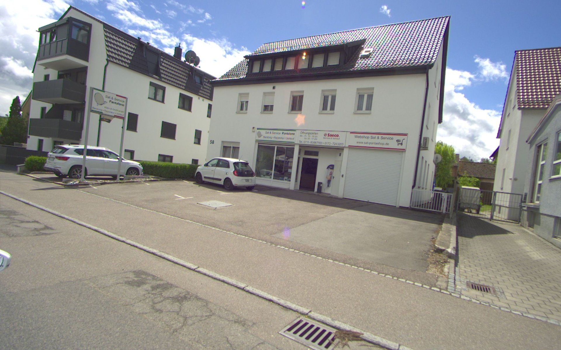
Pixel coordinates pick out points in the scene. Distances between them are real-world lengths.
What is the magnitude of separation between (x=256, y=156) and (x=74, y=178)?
10066mm

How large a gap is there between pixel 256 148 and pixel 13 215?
45.4ft

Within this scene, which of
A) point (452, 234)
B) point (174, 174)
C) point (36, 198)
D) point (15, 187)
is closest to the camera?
point (452, 234)

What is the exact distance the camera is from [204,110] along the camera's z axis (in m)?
28.7

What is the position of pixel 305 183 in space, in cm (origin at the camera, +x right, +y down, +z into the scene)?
(189, 6, 2309)

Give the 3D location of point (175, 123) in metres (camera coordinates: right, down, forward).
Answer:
(-9.60, -5.14, 25.96)

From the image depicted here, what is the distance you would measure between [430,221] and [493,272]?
5.21 m

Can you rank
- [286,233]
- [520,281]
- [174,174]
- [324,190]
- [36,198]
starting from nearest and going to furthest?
1. [520,281]
2. [286,233]
3. [36,198]
4. [174,174]
5. [324,190]

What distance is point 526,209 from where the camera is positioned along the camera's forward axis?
14100mm

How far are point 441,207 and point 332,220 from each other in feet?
28.8

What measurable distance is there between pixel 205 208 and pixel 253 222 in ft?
7.45

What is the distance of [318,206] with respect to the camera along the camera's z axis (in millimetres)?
12093

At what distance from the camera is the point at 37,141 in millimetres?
26172

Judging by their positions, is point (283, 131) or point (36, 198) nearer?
point (36, 198)

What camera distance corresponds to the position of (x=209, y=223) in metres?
7.62

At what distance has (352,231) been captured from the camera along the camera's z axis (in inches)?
316

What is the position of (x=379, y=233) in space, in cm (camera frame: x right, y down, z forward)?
(269, 135, 793)

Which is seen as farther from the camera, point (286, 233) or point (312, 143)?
point (312, 143)

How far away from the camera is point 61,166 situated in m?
12.9

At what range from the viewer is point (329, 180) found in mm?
17256

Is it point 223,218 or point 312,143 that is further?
point 312,143

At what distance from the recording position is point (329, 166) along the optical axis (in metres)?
17.3

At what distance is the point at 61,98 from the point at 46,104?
275 inches
